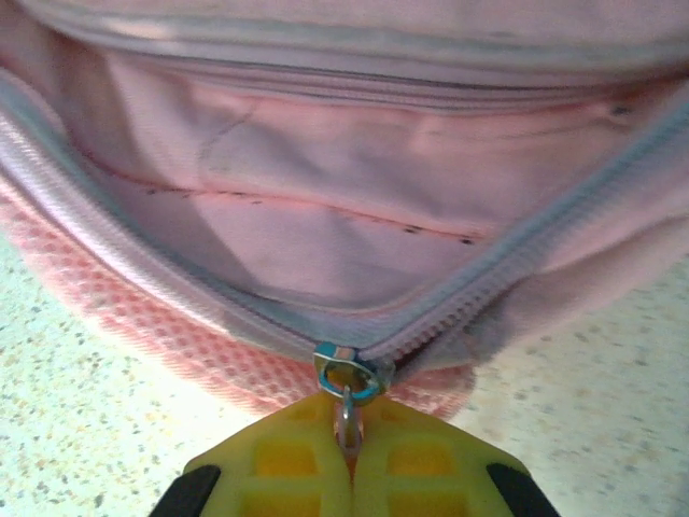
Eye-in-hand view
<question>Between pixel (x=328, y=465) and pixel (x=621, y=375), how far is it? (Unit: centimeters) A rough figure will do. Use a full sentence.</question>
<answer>Pixel (x=328, y=465) lies at a distance from pixel (x=621, y=375) of about 13 cm.</answer>
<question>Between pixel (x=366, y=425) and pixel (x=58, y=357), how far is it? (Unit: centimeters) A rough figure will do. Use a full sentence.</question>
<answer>Pixel (x=366, y=425) lies at a distance from pixel (x=58, y=357) of about 17 cm.</answer>
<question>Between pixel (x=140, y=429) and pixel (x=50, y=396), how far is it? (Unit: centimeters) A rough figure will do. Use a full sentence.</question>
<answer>Pixel (x=140, y=429) lies at a distance from pixel (x=50, y=396) of about 5 cm.</answer>
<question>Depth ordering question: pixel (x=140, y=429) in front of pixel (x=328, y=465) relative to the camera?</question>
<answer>no</answer>
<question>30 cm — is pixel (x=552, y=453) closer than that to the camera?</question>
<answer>yes</answer>
